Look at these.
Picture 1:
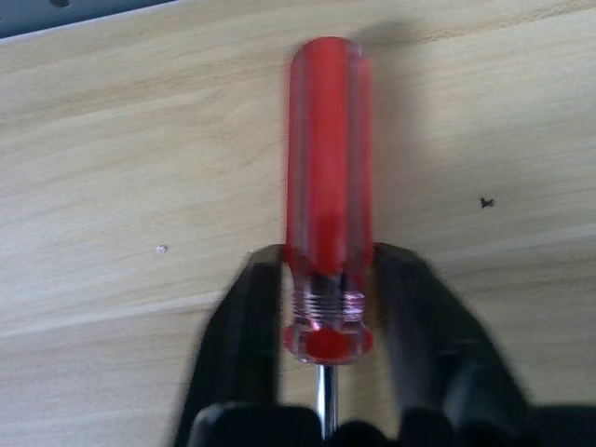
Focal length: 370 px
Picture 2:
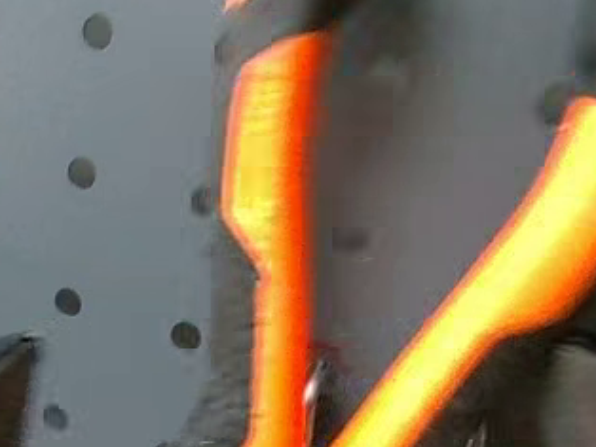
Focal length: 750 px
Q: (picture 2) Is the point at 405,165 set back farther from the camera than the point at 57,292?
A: no
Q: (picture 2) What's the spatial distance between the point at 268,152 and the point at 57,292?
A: 64 mm
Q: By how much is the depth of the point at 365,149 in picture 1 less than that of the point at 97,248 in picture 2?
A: 33 mm
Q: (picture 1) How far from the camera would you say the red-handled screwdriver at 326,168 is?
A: 103 mm
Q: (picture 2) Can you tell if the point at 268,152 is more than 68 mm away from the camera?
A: yes
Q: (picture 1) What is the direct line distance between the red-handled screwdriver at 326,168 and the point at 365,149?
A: 15 mm
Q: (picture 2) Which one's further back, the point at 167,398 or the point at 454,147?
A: the point at 167,398
